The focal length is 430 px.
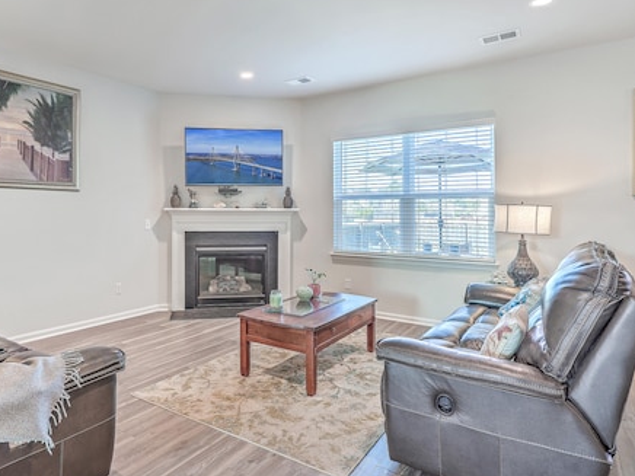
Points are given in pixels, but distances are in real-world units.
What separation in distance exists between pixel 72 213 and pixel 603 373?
14.2 feet

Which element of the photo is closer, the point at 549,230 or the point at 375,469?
the point at 375,469

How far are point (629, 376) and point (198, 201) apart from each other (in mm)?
4425

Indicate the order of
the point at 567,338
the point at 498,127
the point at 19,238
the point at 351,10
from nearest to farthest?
the point at 567,338 → the point at 351,10 → the point at 19,238 → the point at 498,127

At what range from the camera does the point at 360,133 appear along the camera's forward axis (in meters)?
5.11

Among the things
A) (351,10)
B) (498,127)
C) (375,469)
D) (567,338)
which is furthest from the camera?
(498,127)

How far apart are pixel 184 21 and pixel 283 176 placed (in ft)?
8.35

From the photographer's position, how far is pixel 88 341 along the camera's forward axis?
3836mm

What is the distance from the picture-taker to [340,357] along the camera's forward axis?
366cm

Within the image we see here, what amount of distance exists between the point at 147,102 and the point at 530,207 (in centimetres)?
414

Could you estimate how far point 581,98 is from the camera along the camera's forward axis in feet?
13.4

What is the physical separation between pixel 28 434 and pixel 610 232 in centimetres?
443

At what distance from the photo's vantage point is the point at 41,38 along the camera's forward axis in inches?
128

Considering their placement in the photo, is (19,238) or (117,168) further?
(117,168)

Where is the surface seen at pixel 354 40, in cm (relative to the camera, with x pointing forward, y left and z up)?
(364, -29, 167)

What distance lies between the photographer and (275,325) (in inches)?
117

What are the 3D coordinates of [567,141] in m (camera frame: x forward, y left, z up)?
(4.17, -2.20, 0.87)

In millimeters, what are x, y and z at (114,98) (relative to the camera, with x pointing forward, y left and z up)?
(4461, 2259, 1553)

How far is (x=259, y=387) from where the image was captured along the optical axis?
298cm

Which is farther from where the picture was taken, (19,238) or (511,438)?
(19,238)

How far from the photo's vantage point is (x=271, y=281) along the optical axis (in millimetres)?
5377

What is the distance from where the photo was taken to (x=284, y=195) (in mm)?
5463

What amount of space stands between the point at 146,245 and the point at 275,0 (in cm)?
320
